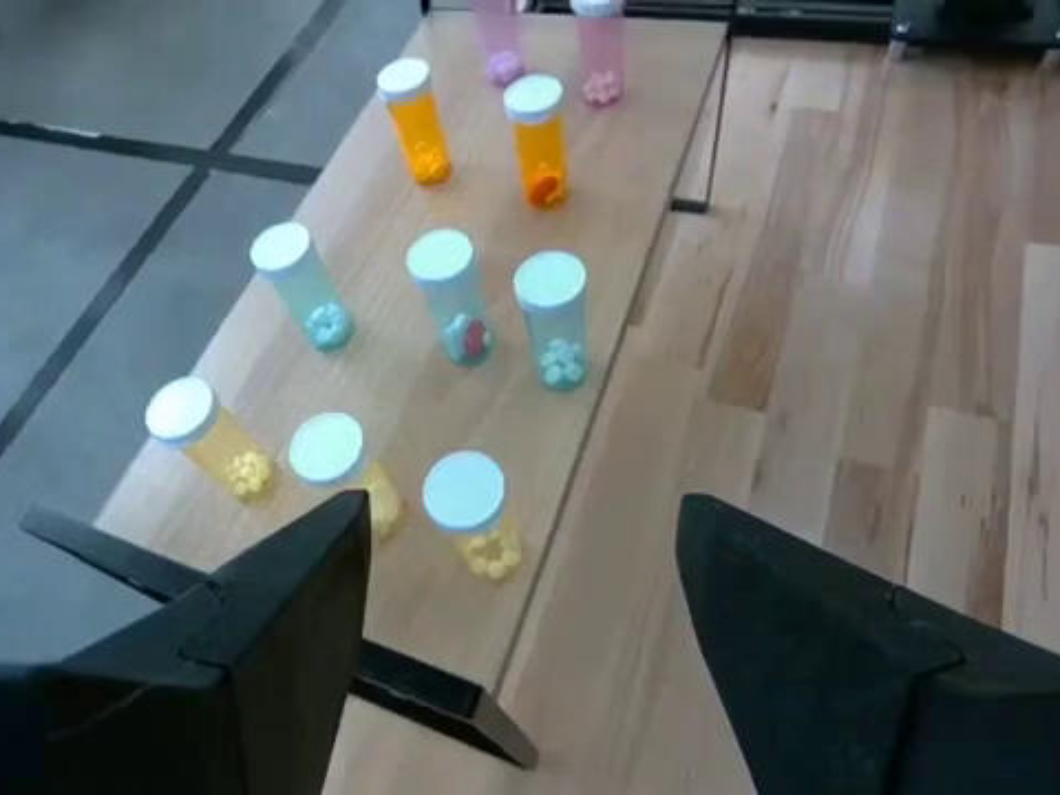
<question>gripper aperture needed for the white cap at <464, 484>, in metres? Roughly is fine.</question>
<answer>0.03 metres</answer>
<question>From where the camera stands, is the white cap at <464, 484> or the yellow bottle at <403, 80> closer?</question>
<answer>The white cap</answer>
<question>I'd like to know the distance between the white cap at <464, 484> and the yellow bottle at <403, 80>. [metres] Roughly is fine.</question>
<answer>0.22 metres</answer>
